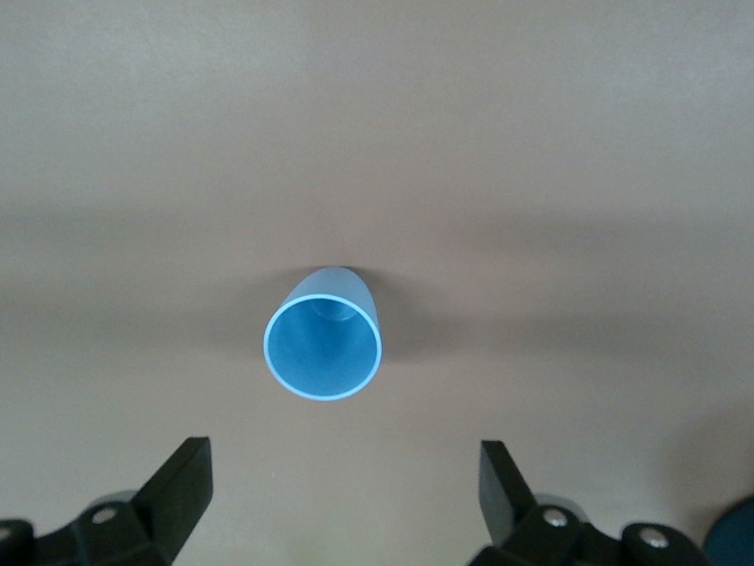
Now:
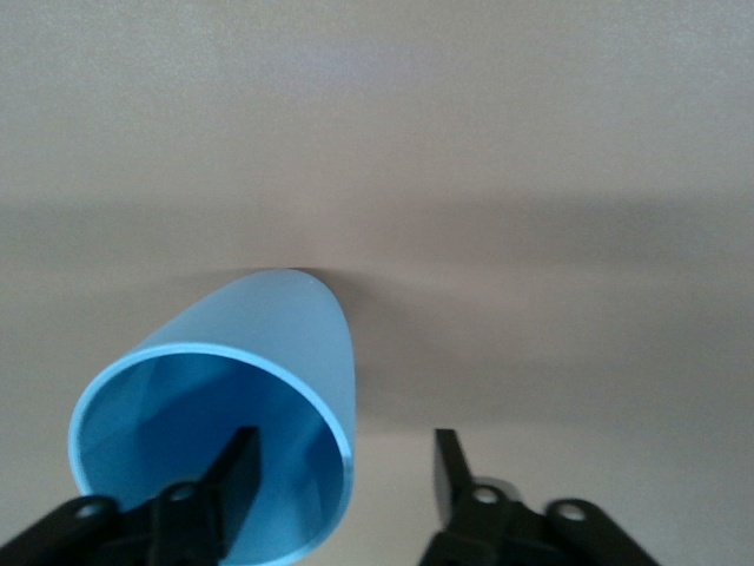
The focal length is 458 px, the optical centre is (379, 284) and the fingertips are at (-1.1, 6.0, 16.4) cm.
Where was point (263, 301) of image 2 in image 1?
[337, 282]
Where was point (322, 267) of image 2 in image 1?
[360, 266]
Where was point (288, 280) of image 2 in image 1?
[343, 272]
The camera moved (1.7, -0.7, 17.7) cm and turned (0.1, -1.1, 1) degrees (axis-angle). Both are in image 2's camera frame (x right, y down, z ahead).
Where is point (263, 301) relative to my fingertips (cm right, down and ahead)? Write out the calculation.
Same point in image 1: (337, 282)
Lens distortion: small
Without the rotation = (337, 282) rotated by (-0.1, 1.1, -1) degrees = (346, 283)
Parallax in x = 346 - 263 = 83 px
Pixels from centre = 346 - 379 = -33 px
Depth = (focal length * move right - pixels from centre * move ahead) / parallax = (458 * 1.7 - (-33) * 17.7) / 83 = (778.6 - (-584.1)) / 83 = 1362.7 / 83 = 16.4 cm
Right of the camera = (x - centre x) * depth / focal length = (263 - 379) * 16.4 / 458 = -4.2 cm
Down from the camera = (y - centre y) * depth / focal length = (301 - 284) * 16.4 / 458 = 0.6 cm
Offset = (right, down, depth) - fingertips = (-4.2, 0.6, 16.4) - (-1.1, 6.0, 16.4) = (-3.1, -5.4, 0.0) cm
If I closed now, would that point be between the fingertips? no
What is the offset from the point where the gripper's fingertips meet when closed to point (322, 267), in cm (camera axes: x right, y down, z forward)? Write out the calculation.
Same point in image 1: (360, 266)
Lens distortion: small
Without the rotation = (360, 266) rotated by (-0.1, 1.1, -1) degrees = (368, 267)
Parallax in x = 368 - 322 = 46 px
Pixels from centre = 368 - 379 = -11 px
Depth = (focal length * move right - pixels from centre * move ahead) / parallax = (458 * 1.7 - (-11) * 17.7) / 46 = (778.6 - (-194.7)) / 46 = 973.3 / 46 = 21.2 cm
Right of the camera = (x - centre x) * depth / focal length = (322 - 379) * 21.2 / 458 = -2.6 cm
Down from the camera = (y - centre y) * depth / focal length = (267 - 284) * 21.2 / 458 = -0.8 cm
Offset = (right, down, depth) - fingertips = (-2.6, -0.8, 21.2) - (-1.1, 6.0, 16.4) = (-1.5, -6.8, 4.8) cm
If I closed now, would that point be between the fingertips? no
